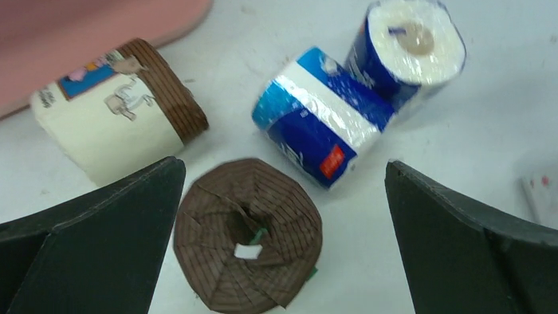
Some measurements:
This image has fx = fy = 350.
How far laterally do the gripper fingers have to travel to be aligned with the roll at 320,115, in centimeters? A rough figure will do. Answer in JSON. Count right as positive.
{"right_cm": 3}
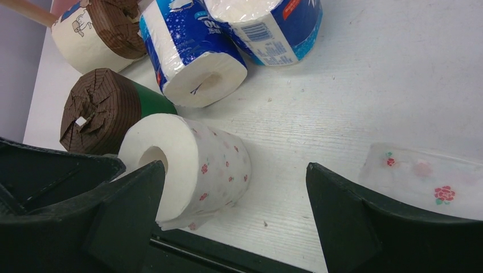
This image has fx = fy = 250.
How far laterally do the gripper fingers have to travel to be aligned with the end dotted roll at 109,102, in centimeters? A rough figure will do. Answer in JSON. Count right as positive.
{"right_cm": -15}
